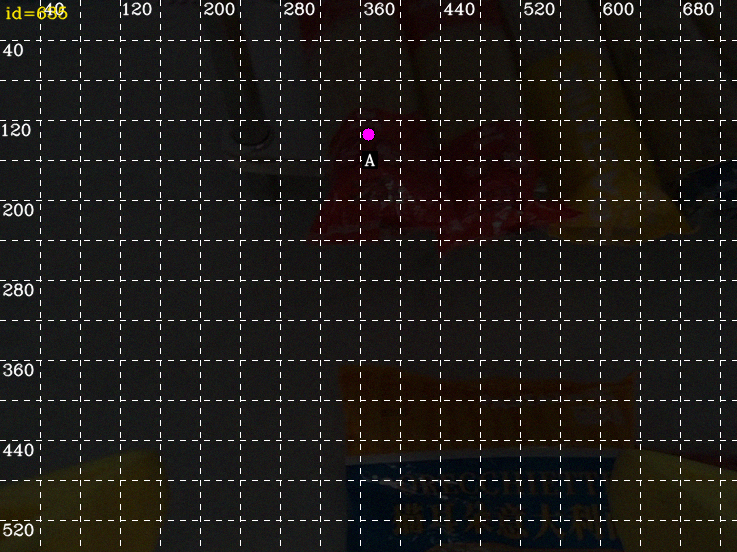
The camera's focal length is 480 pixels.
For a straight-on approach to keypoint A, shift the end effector 10 millimetres left and 35 millimetres up.
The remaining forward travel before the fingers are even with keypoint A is 212 millimetres.
